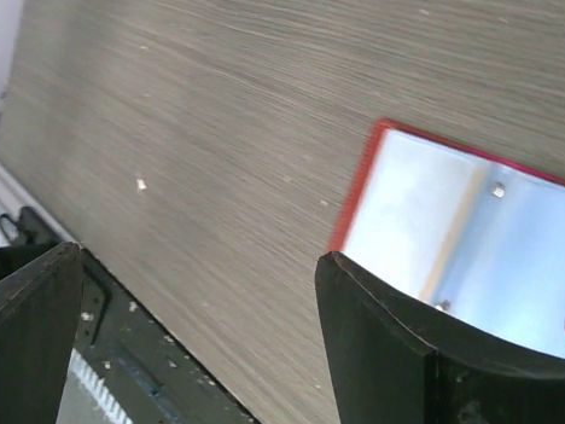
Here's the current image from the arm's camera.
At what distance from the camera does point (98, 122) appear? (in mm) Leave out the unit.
515
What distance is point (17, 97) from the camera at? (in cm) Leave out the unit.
62.3
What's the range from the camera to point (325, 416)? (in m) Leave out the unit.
0.365
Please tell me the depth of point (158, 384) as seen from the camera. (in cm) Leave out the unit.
46.9
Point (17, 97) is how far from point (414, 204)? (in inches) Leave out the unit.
21.1
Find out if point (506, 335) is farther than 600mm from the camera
No.
